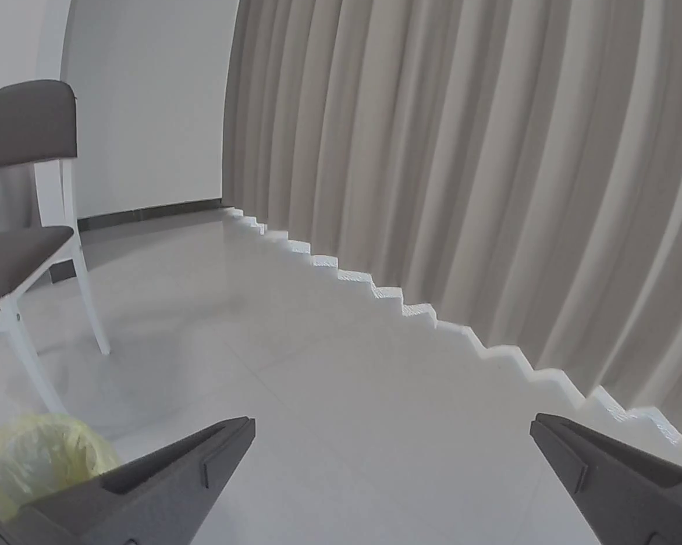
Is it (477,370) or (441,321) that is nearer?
(477,370)

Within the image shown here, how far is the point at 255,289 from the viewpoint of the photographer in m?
1.39

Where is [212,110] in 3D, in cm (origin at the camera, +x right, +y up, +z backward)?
(-102.5, 122.6, -211.7)

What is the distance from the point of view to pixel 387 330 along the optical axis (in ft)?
3.78

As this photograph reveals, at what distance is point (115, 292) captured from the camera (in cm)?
127.2

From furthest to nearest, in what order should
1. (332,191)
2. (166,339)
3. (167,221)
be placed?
1. (167,221)
2. (332,191)
3. (166,339)

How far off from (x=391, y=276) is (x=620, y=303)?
3.109ft

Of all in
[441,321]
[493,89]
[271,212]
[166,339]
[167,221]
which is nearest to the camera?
[493,89]

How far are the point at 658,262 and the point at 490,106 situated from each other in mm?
746

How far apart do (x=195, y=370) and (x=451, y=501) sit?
2.595 feet

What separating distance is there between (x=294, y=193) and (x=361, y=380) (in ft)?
3.92

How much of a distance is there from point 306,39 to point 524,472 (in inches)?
84.04

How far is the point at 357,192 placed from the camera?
1.40 m

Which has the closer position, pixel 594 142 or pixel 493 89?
pixel 594 142

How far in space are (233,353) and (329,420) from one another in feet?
1.36

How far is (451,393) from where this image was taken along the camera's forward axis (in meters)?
0.84

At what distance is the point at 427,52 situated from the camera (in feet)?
3.33

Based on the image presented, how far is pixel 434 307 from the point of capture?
123.1 centimetres

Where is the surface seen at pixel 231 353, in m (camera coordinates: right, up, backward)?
(-0.368, -0.265, -0.978)

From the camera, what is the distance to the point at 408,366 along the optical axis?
3.136 feet

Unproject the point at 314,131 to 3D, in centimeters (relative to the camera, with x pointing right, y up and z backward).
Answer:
(-16.1, 77.1, -158.3)

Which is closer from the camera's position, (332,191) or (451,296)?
(451,296)

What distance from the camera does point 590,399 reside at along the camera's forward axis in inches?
29.82
